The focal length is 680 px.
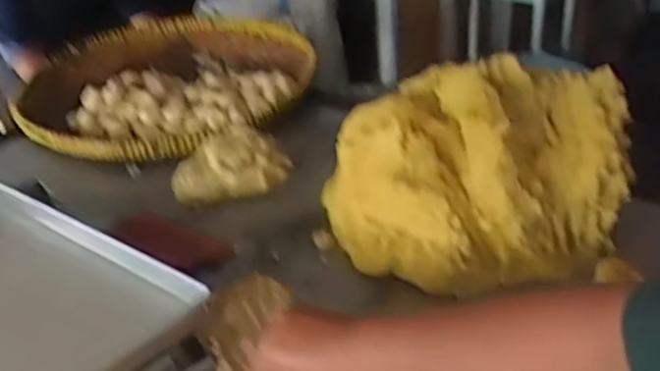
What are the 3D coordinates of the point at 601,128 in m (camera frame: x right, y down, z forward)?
(0.312, -0.066, 0.781)

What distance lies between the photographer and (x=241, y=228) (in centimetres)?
95.3

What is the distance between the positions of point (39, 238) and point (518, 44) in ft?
7.216

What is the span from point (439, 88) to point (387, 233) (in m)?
0.182

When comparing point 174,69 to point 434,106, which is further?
point 174,69

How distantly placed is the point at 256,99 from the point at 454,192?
1.679 feet

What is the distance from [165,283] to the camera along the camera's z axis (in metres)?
0.679

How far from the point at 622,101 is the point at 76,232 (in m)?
0.632

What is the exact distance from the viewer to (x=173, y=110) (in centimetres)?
115.7

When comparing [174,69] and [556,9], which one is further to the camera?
[556,9]

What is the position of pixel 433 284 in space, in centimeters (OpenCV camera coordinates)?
(11.0, 10.5, 72.3)

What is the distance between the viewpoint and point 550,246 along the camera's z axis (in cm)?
74.5

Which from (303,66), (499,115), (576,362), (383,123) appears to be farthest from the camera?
(303,66)

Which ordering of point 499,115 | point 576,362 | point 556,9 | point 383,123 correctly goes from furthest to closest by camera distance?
point 556,9, point 383,123, point 499,115, point 576,362

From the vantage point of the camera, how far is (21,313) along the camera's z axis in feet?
2.668

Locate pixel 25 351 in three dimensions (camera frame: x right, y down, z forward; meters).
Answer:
(-0.373, 0.203, 0.831)

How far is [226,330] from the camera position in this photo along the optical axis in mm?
681

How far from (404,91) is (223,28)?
76.3 cm

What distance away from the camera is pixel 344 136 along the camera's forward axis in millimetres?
862

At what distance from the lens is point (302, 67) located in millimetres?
1414

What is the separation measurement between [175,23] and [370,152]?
0.848 m

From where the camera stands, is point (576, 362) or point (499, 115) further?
point (499, 115)

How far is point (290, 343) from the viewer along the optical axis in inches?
22.38
